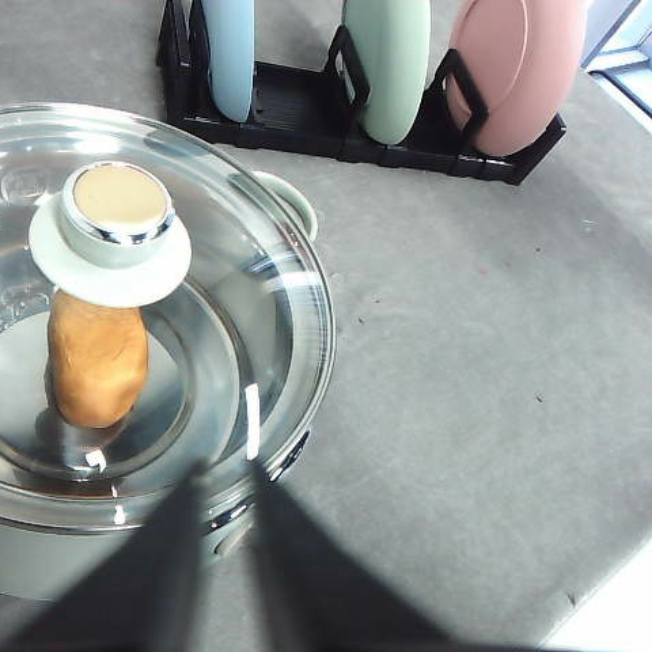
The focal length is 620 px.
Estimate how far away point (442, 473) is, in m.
0.46
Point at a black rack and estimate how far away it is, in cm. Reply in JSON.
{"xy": [302, 114], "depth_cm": 64.0}
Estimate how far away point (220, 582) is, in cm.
37.4
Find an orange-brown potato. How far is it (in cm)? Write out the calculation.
Pixel: (99, 349)
Opposite edges: (50, 359), (147, 359)
Size in pixels = 147 - 50 = 97 px
True size ≈ 5.1 cm
Depth = focal length · true size / size in pixels = 620 · 5.1 / 97 = 32.6 cm
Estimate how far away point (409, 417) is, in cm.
48.1
